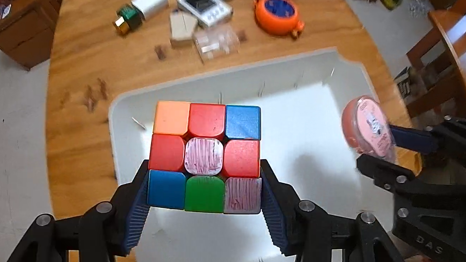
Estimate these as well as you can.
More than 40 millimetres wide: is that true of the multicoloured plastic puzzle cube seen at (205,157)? Yes.
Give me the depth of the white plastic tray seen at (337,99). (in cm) 28.7 centimetres.
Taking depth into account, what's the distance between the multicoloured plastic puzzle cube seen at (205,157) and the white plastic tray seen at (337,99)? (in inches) 11.0 inches.
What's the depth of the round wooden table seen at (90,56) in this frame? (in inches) 13.7 inches.
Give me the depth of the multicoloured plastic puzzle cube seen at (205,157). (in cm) 10.0 centimetres.
